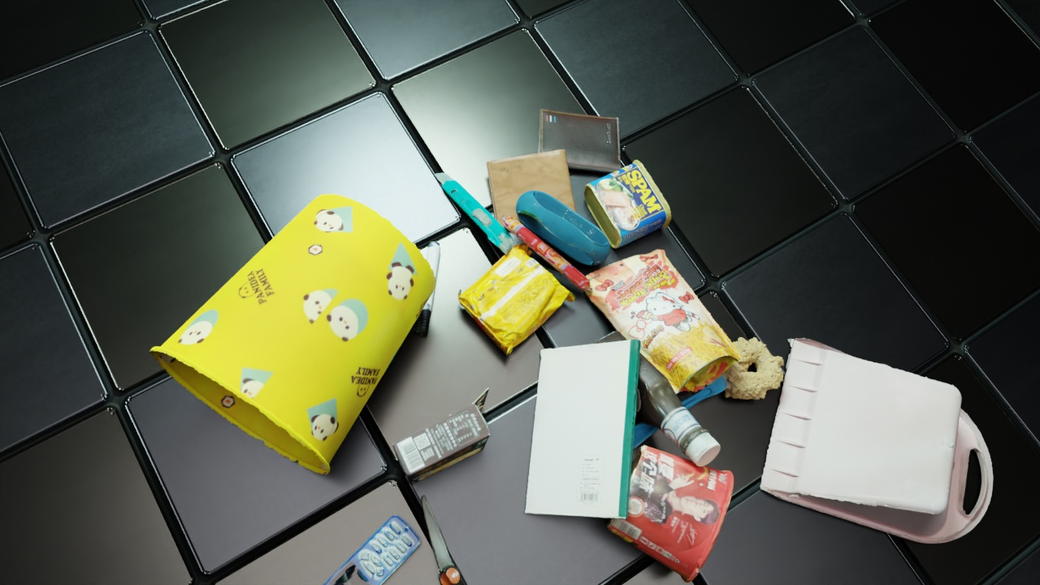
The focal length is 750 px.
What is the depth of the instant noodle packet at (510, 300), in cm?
98.5
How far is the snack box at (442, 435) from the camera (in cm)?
88.0
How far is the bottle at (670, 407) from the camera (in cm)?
90.5
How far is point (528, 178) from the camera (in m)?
1.035
